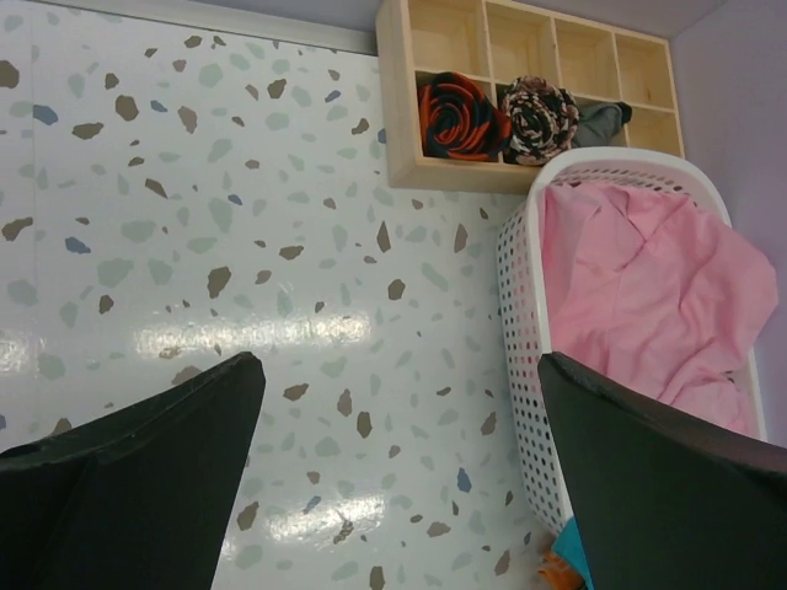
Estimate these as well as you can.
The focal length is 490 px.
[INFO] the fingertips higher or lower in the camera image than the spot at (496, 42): lower
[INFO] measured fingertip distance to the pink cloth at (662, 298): 15 in
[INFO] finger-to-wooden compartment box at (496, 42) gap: 16 in
